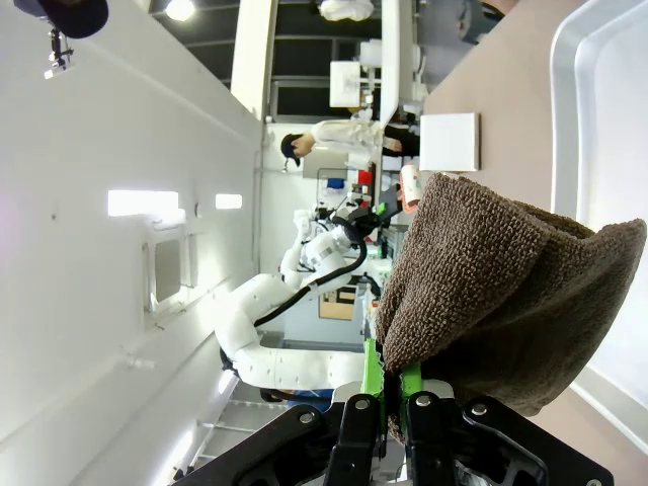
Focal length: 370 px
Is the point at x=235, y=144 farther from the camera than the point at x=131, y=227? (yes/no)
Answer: Yes.
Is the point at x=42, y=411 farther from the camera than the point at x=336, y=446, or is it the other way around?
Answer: point at x=42, y=411
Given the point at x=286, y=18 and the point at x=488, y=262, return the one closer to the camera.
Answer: point at x=488, y=262
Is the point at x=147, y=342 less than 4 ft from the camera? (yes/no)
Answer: No.
